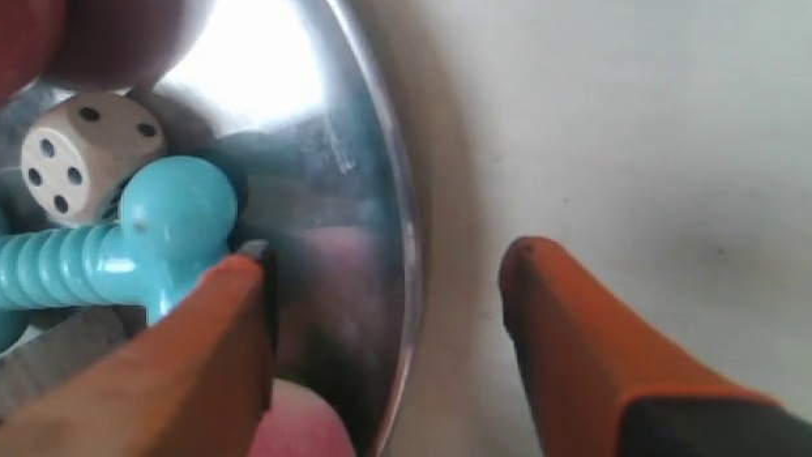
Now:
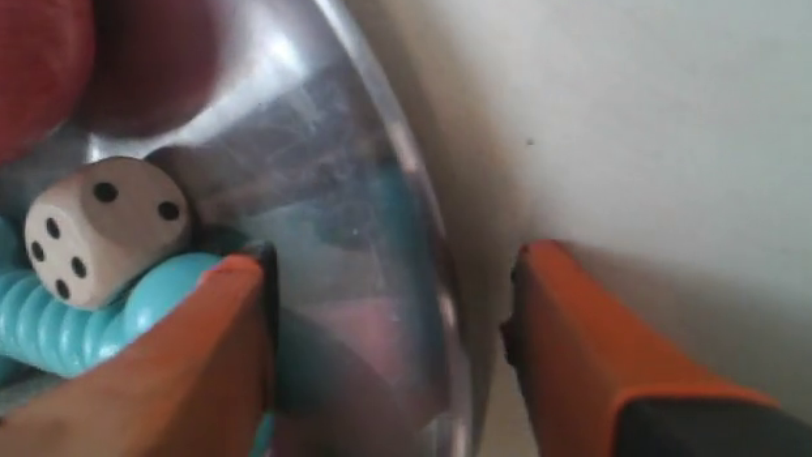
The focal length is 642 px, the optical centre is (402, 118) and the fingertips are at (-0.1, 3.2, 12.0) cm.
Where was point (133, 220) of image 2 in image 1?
[117, 136]
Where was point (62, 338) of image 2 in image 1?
[62, 267]
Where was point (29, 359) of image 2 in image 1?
[32, 299]
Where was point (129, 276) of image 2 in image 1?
[121, 178]
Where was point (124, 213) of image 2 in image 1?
[109, 130]
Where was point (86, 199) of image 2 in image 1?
[75, 119]
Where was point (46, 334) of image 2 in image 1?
[46, 268]
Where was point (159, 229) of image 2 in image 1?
[141, 142]
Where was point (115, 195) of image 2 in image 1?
[98, 116]
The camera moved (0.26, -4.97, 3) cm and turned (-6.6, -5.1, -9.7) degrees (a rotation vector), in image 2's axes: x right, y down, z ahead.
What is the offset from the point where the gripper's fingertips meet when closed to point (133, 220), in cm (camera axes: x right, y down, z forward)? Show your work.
Match in image 1: (117, 136)
Lens distortion: small
Without the rotation = (117, 136) rotated by (6.6, 5.1, 9.7) degrees = (188, 21)
Shift in y = 21 - 220 = -199 px
Pixels from centre = 21 - 118 = -97 px
Depth = (focal length * move down - pixels from centre * move ahead) / shift = (642 * (-4.97) - (-97) * 3) / (-199) = (-3190.74 - (-291)) / (-199) = -2899.74 / (-199) = 14.6 cm
Right of the camera = (x - centre x) * depth / focal length = (133 - 402) * 14.6 / 642 = -6.1 cm
Down from the camera = (y - centre y) * depth / focal length = (220 - 118) * 14.6 / 642 = 2.3 cm
Offset = (right, down, depth) - fingertips = (-6.1, 2.3, 14.6) - (-0.1, 3.2, 12.0) = (-6.0, -0.9, 2.6) cm
Is that point where the fingertips would close? no
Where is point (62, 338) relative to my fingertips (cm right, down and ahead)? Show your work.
Match in image 1: (62, 267)
Lens distortion: small
Without the rotation = (62, 267) rotated by (6.6, 5.1, 9.7) degrees = (123, 136)
Shift in y = 136 - 338 = -202 px
Pixels from centre = 136 - 118 = 18 px
Depth = (focal length * move down - pixels from centre * move ahead) / shift = (642 * (-4.97) - 18 * 3) / (-202) = (-3190.74 - 54) / (-202) = -3244.74 / (-202) = 16.1 cm
Right of the camera = (x - centre x) * depth / focal length = (62 - 402) * 16.1 / 642 = -8.5 cm
Down from the camera = (y - centre y) * depth / focal length = (338 - 118) * 16.1 / 642 = 5.5 cm
Offset = (right, down, depth) - fingertips = (-8.5, 5.5, 16.1) - (-0.1, 3.2, 12.0) = (-8.4, 2.3, 4.1) cm
Is that point where the fingertips would close? no
